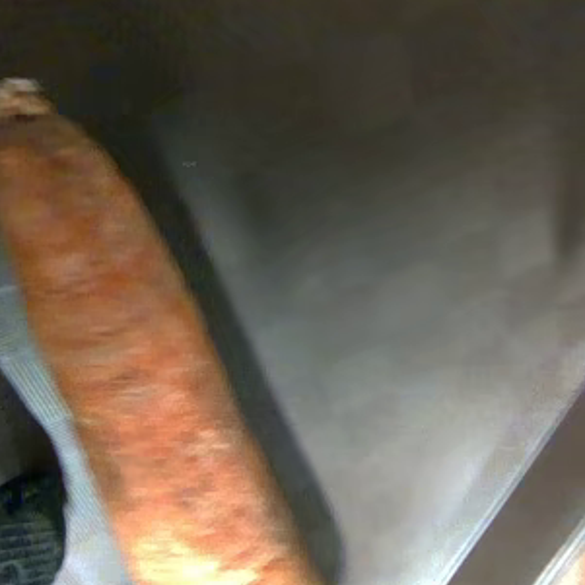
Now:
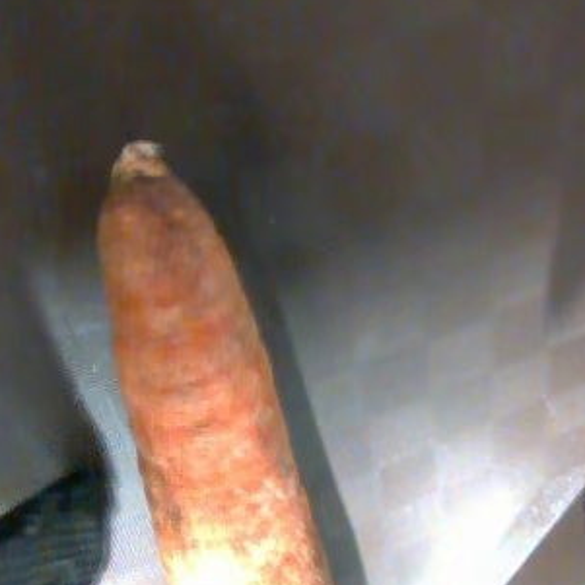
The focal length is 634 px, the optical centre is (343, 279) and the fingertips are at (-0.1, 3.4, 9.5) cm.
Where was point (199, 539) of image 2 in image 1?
[136, 496]
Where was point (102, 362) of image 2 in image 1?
[19, 327]
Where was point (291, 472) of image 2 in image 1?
[233, 422]
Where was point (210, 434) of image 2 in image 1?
[133, 386]
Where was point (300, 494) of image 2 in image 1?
[247, 444]
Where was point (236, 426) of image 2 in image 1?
[161, 376]
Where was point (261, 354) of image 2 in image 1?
[184, 300]
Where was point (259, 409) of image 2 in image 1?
[186, 357]
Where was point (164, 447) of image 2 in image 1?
[86, 404]
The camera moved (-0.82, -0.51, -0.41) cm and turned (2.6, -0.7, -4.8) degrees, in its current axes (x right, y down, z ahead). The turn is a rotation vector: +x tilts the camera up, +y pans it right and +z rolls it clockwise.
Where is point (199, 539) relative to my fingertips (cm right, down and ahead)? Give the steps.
In image 1: (136, 496)
Lens distortion: small
Without the rotation = (136, 496) rotated by (-2.6, 0.7, 4.8) degrees = (122, 510)
Parallax in x = 122 − 199 = -77 px
Pixels from centre = 122 − 343 = -221 px
Depth = (focal length × move right − pixels from centre × move ahead) / parallax = (634 × (-0.82) − (-221) × (-0.41)) / (-77) = (-519.88 − 90.61) / (-77) = -610.49 / (-77) = 7.9 cm
Right of the camera = (x − centre x) × depth / focal length = (199 − 343) × 7.9 / 634 = -1.8 cm
Down from the camera = (y − centre y) × depth / focal length = (539 − 279) × 7.9 / 634 = 3.2 cm
Offset = (right, down, depth) − fingertips = (-1.8, 3.2, 7.9) − (-0.1, 3.4, 9.5) = (-1.7, -0.2, -1.6) cm
Is that point where the fingertips would close? yes
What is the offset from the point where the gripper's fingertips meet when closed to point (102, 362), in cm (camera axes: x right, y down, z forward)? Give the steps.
In image 1: (19, 327)
Lens distortion: small
Without the rotation = (19, 327) rotated by (-2.6, 0.7, 4.8) degrees = (24, 329)
Parallax in x = 24 − 102 = -78 px
Pixels from centre = 24 − 343 = -319 px
Depth = (focal length × move right − pixels from centre × move ahead) / parallax = (634 × (-0.82) − (-319) × (-0.41)) / (-78) = (-519.88 − 130.79) / (-78) = -650.67 / (-78) = 8.3 cm
Right of the camera = (x − centre x) × depth / focal length = (102 − 343) × 8.3 / 634 = -3.2 cm
Down from the camera = (y − centre y) × depth / focal length = (362 − 279) × 8.3 / 634 = 1.1 cm
Offset = (right, down, depth) − fingertips = (-3.2, 1.1, 8.3) − (-0.1, 3.4, 9.5) = (-3.1, -2.3, -1.2) cm
Is that point where the fingertips would close? no
